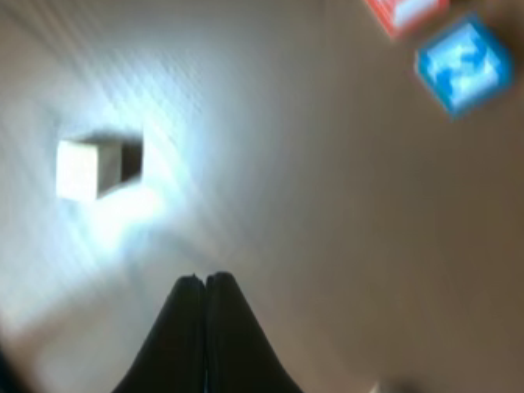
The plain white cube at (x=89, y=159) has a width of 39 mm.
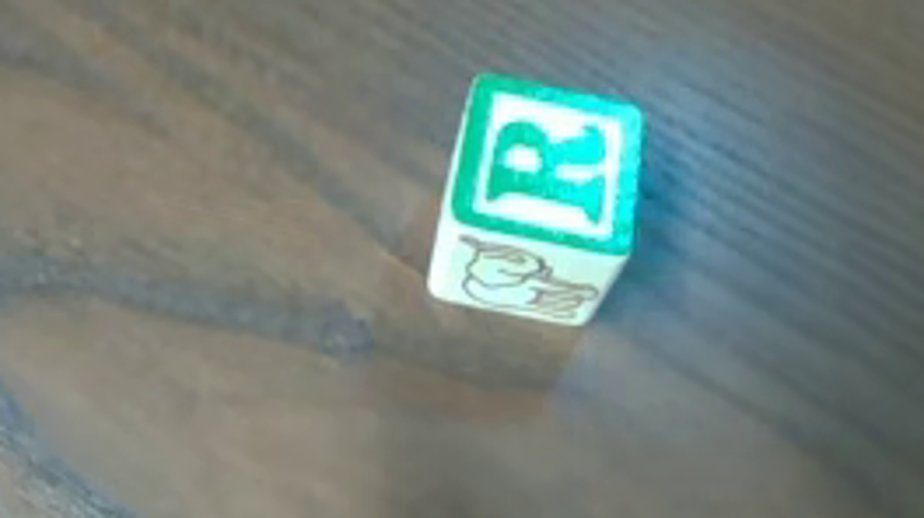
The block at (x=547, y=162) has a width of 30 mm.
